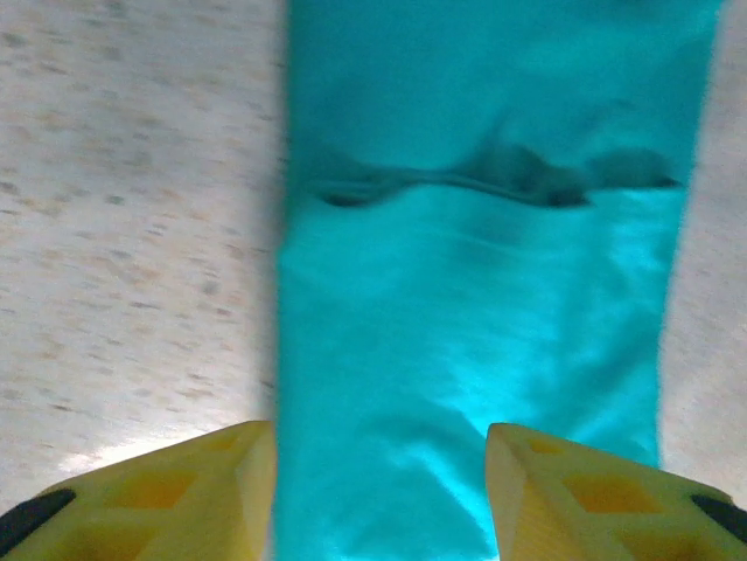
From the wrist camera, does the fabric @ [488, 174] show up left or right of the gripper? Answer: Easy: right.
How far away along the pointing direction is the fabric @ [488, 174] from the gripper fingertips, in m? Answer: 0.103m along the approach axis.
